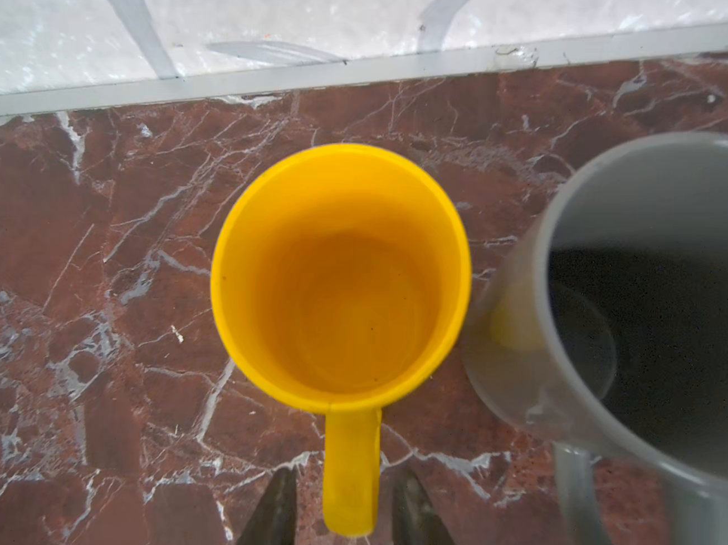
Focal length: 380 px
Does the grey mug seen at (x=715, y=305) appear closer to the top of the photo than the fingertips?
Yes.

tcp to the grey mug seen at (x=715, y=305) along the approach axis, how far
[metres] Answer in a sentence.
The forward offset of the grey mug seen at (x=715, y=305) from the gripper's fingertips along the gripper's axis is 0.041 metres.

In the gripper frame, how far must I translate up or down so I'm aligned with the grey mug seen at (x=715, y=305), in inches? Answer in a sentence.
For the arm to point straight at the grey mug seen at (x=715, y=305), its up/down shift in the gripper's frame is 0.9 inches up.

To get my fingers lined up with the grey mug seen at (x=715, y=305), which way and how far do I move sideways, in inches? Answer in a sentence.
Measured left/right from the fingertips, the grey mug seen at (x=715, y=305) sits 4.9 inches to the right.

